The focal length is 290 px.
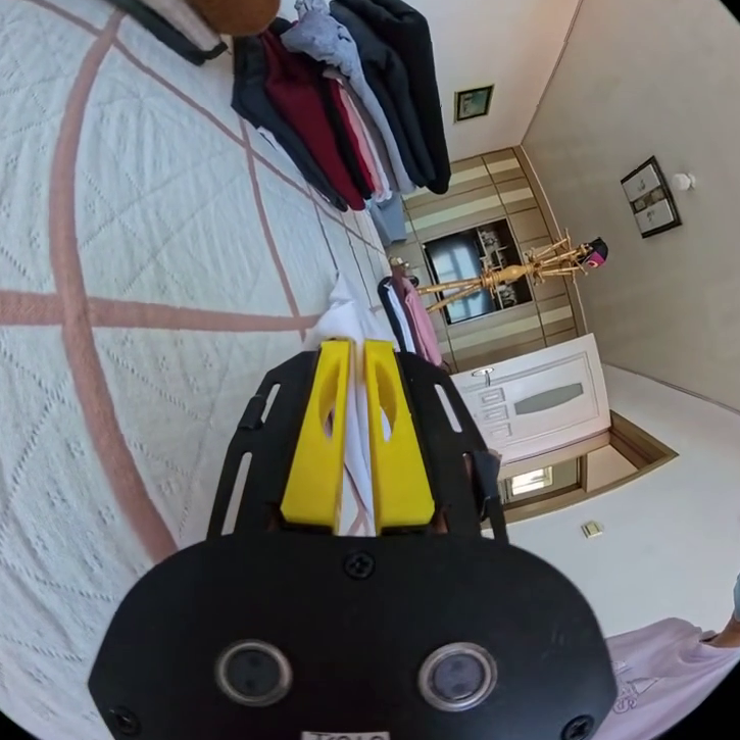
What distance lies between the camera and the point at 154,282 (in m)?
0.105

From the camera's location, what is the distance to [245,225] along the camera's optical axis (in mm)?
192

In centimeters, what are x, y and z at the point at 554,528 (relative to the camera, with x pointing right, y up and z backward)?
(110.6, -94.9, -138.1)

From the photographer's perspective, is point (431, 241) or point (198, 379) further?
point (431, 241)

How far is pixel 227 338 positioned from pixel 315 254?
227 millimetres

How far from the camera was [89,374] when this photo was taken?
0.069 m

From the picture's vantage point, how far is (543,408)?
2.190 m

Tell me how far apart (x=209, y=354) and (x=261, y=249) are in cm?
11.9

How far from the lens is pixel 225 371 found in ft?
0.461

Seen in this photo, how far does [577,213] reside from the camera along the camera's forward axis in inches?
99.75

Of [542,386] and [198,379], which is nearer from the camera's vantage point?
[198,379]

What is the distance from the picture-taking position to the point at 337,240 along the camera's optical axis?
0.463 meters

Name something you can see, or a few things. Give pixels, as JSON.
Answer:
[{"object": "bed", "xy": [6, 202]}, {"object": "white shirt", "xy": [347, 310]}]

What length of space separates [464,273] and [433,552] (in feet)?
13.084

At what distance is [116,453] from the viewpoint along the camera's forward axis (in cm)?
7.3

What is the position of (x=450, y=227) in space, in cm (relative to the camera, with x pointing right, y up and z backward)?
(109.9, 186.3, -344.8)

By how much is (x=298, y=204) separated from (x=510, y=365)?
2.310 meters

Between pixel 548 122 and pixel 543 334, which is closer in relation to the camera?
pixel 548 122
